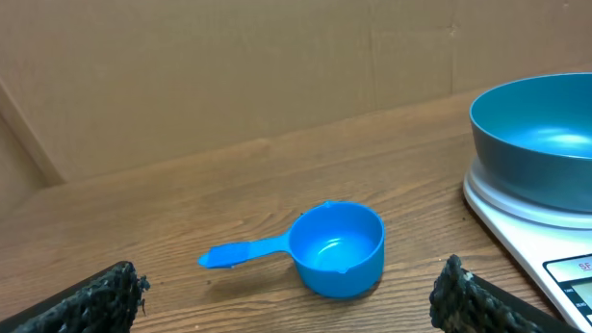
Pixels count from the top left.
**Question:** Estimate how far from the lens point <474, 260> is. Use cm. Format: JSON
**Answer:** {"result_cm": 27.8}

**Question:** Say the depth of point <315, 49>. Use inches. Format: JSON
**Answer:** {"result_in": 21.7}

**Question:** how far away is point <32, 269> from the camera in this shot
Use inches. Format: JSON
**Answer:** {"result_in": 16.1}

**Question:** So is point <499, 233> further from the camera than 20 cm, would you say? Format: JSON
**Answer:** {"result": true}

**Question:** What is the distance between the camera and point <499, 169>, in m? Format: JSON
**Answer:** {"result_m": 0.270}

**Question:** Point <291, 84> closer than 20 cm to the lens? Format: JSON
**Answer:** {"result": false}

